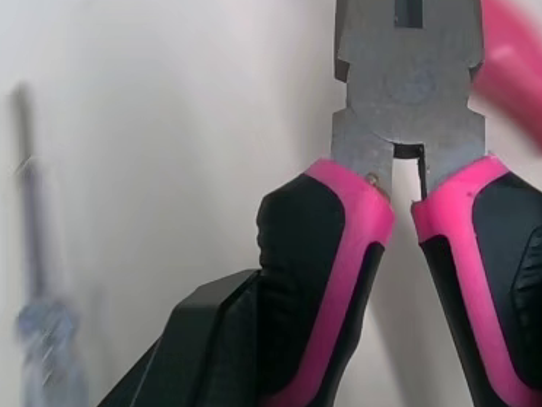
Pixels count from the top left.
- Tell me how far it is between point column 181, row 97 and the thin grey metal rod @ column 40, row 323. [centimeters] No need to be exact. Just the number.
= 6
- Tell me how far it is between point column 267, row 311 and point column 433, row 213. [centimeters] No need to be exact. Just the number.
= 3
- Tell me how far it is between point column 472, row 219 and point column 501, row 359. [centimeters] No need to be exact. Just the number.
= 2
